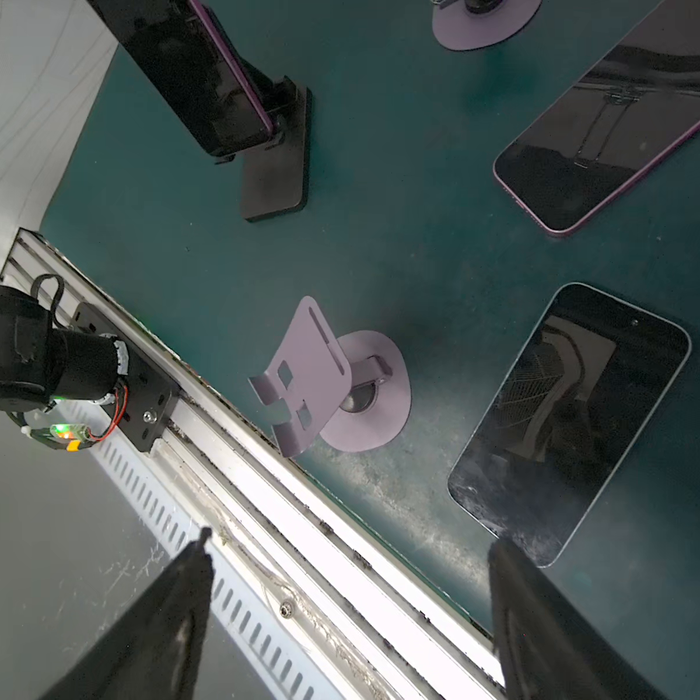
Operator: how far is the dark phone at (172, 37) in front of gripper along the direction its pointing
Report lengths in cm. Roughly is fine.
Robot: The dark phone at (172, 37): 26 cm.
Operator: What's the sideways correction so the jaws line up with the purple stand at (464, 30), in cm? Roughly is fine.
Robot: Roughly 9 cm to the right for the purple stand at (464, 30).
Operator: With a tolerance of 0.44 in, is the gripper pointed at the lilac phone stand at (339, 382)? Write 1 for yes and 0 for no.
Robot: 0
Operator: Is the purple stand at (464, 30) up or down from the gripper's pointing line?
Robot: In gripper coordinates, pointing straight at the purple stand at (464, 30) requires the gripper to move up.
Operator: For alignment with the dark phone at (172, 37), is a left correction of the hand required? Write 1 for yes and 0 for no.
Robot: 1
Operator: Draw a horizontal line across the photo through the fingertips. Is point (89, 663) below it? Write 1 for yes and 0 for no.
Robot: 1.
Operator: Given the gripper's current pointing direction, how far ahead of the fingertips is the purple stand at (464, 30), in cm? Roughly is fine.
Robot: Around 31 cm forward.
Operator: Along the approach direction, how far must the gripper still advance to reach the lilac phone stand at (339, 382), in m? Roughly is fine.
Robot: About 0.11 m, forward only.
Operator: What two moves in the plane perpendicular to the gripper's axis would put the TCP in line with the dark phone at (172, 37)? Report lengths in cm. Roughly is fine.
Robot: To line the gripper up with the dark phone at (172, 37) in its own frame, it should move 12 cm to the left and 14 cm up.
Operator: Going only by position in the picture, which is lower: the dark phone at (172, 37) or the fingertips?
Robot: In the picture, the fingertips appear lower than the dark phone at (172, 37).
